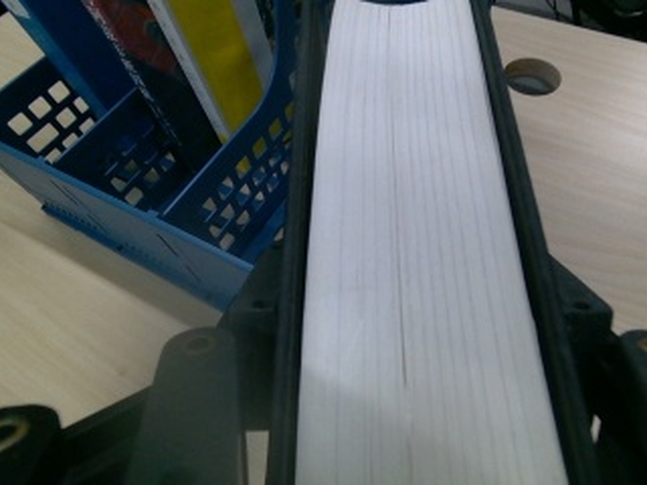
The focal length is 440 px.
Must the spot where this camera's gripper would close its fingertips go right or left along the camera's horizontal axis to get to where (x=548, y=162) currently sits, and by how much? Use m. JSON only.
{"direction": "right", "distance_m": 0.154}

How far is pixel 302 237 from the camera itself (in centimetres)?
8.1

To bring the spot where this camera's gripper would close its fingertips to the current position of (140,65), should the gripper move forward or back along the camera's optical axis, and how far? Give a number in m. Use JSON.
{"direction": "forward", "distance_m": 0.149}

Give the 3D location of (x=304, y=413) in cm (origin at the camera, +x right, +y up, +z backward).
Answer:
(-0.3, -2.4, -6.3)

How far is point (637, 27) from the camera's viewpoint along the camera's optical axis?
30.05 inches

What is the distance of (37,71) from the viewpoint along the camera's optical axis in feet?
1.03

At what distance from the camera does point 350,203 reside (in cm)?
8.3

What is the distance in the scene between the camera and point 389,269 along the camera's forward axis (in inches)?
2.95

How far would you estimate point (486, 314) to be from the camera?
0.227 feet

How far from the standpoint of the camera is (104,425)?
66 mm

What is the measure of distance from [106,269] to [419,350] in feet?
1.02

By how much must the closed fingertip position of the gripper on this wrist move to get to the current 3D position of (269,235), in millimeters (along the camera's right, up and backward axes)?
(-56, 11, -207)

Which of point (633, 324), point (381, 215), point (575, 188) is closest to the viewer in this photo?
point (381, 215)

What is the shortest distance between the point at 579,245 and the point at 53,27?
0.36 m

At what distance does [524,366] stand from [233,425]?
43mm

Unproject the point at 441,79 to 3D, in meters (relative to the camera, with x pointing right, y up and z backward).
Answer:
(0.027, 0.037, -0.099)

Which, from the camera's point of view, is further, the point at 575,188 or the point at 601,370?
the point at 575,188

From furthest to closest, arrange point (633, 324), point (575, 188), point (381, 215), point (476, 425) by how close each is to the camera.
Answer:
point (575, 188)
point (633, 324)
point (381, 215)
point (476, 425)

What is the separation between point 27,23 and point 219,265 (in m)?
0.20

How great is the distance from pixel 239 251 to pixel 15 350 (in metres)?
0.16

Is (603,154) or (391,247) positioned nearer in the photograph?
(391,247)

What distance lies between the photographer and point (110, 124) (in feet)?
0.92

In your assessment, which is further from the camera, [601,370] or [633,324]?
[633,324]

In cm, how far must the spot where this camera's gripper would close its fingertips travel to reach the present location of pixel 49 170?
22.0

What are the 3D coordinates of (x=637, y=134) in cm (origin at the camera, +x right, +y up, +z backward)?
(24.8, 8.6, -32.5)

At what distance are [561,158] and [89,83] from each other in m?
0.34

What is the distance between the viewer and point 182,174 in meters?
0.35
